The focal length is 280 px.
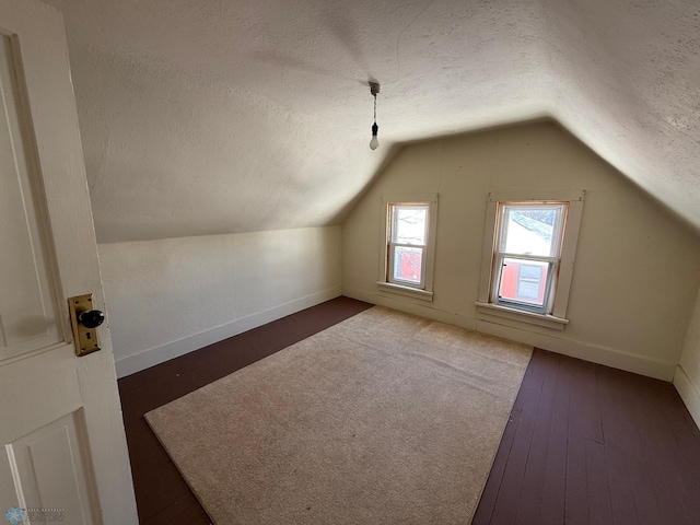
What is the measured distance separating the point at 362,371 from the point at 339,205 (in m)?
2.18

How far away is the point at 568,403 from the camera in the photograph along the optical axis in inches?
84.8

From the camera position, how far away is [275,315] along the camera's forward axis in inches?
146

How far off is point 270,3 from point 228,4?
16 cm

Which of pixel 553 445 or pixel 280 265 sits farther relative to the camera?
pixel 280 265

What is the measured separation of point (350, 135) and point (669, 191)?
2294 millimetres

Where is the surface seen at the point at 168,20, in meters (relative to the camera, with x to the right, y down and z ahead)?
(-0.72, -0.96, 1.13)

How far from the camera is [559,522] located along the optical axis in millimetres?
1336

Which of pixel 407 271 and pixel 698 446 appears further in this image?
pixel 407 271

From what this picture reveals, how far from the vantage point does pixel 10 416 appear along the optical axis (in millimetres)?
771

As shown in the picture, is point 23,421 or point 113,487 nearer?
point 23,421

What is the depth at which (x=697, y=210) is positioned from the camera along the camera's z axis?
5.57 ft

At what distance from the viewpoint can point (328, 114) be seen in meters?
2.17

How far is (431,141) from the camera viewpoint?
130 inches

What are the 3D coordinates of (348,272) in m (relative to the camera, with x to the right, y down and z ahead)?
(-0.03, 0.17, 4.52)

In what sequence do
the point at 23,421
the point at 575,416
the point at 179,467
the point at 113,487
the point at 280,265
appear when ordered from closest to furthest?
the point at 23,421 → the point at 113,487 → the point at 179,467 → the point at 575,416 → the point at 280,265

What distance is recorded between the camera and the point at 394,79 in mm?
1669

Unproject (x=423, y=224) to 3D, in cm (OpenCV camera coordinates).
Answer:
(95, -48, 364)

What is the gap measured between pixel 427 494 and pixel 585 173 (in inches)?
111

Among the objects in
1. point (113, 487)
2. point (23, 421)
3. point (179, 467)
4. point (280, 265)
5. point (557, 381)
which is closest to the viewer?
point (23, 421)

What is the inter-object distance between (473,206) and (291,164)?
200 cm

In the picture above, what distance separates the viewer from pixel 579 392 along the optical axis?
2.28m

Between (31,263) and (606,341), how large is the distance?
3.79 metres
